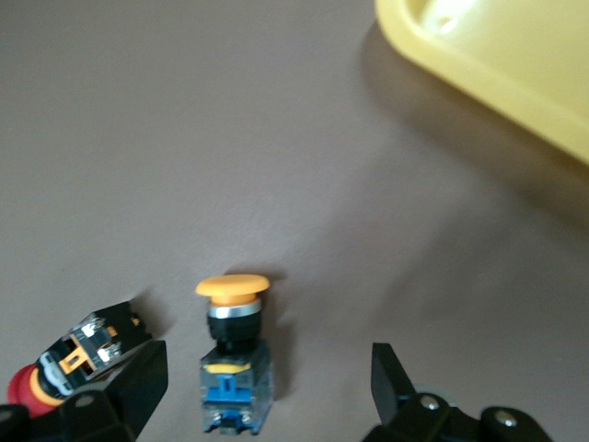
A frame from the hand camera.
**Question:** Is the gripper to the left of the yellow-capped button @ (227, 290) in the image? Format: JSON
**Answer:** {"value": false}

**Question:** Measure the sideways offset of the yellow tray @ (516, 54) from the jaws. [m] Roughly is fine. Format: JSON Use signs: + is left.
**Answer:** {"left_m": -0.13}

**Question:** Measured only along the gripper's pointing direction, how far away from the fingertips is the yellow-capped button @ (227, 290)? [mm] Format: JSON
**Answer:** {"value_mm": 22}

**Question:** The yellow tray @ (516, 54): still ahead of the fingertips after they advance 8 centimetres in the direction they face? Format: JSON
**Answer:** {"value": false}

